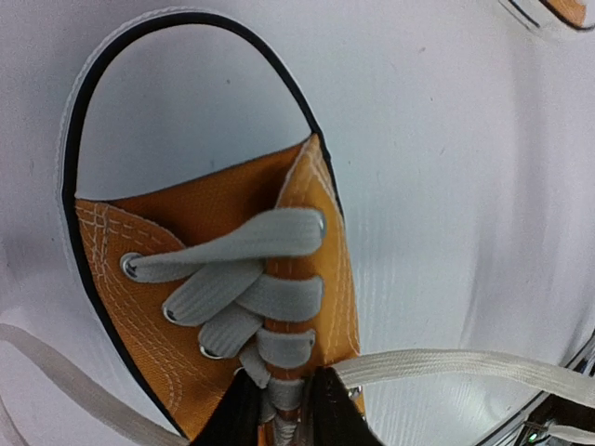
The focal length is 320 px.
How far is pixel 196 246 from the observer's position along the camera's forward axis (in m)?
0.069

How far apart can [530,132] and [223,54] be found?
209 mm

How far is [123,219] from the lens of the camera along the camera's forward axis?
0.067 metres

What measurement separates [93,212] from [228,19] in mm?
82

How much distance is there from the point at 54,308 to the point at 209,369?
2.83 inches

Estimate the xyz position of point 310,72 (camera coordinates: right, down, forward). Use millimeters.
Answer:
(8, -56, 114)

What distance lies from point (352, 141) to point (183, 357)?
10.1 centimetres

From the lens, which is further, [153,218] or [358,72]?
[358,72]

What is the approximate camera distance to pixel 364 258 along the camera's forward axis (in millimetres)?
139

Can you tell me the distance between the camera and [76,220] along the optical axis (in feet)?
0.229

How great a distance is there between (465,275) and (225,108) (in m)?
0.167

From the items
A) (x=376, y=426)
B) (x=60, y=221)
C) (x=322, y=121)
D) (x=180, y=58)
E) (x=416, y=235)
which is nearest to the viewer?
(x=180, y=58)

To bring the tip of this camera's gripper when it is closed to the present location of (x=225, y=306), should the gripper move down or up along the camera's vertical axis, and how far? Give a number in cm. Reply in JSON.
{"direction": "up", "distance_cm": 3.0}

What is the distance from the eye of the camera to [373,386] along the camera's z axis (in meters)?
0.162

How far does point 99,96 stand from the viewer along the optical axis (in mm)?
61

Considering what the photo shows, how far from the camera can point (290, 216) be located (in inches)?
2.80

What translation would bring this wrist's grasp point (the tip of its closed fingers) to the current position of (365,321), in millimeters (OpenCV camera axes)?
(37, -1, 54)

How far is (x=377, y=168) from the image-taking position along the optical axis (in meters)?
0.132

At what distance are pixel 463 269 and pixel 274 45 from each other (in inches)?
6.13

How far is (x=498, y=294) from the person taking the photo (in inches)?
7.37

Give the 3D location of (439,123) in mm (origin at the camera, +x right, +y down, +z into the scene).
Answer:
(73, -46, 139)

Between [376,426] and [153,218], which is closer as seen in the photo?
[153,218]

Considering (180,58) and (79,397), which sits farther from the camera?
(79,397)

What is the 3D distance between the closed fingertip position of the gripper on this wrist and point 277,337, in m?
0.029

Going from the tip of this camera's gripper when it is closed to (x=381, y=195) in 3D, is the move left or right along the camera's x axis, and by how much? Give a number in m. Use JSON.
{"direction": "right", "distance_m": 0.040}

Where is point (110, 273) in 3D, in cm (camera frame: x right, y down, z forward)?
(-4.7, 1.5, 7.3)

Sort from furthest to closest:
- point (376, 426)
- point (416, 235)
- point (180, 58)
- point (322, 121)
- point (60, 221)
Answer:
1. point (376, 426)
2. point (416, 235)
3. point (322, 121)
4. point (60, 221)
5. point (180, 58)
